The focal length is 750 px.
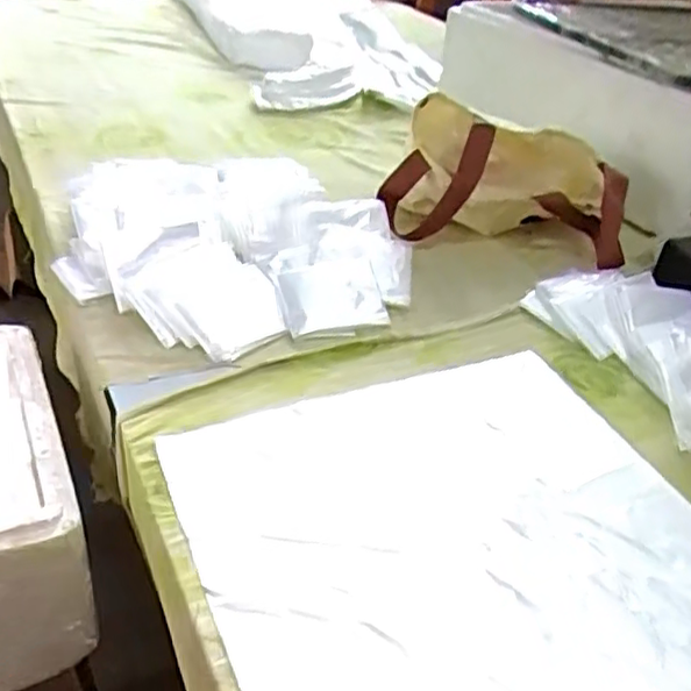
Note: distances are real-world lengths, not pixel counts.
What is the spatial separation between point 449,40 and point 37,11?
872mm

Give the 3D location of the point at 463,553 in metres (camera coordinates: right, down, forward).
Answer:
(0.069, 0.121, 0.435)

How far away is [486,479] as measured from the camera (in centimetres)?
48.6

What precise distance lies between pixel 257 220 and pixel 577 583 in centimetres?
41.9

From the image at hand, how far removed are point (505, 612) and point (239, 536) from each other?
156 mm

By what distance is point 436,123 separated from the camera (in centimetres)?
77.5

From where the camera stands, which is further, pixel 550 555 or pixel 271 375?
pixel 271 375

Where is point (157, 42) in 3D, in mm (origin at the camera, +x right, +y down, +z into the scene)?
(-314, -506, 1256)

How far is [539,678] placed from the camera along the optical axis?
1.231 ft

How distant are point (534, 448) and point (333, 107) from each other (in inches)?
27.94

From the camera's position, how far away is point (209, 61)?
1.274m

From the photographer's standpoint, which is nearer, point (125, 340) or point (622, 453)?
point (622, 453)

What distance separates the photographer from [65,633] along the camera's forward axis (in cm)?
55.2

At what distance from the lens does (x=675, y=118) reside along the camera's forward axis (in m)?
0.762

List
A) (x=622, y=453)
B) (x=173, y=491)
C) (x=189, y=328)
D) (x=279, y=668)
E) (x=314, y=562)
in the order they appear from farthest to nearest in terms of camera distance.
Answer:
(x=189, y=328), (x=622, y=453), (x=173, y=491), (x=314, y=562), (x=279, y=668)

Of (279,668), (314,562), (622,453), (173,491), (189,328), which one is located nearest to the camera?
(279,668)

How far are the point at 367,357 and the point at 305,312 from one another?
0.066 m

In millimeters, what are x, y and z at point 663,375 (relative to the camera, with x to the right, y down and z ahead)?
(231, 22, 543)

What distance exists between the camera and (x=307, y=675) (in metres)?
0.374

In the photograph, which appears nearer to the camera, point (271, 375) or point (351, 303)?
point (271, 375)

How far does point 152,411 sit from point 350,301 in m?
0.193

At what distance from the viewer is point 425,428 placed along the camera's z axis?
518mm

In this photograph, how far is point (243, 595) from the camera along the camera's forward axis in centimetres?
40.6
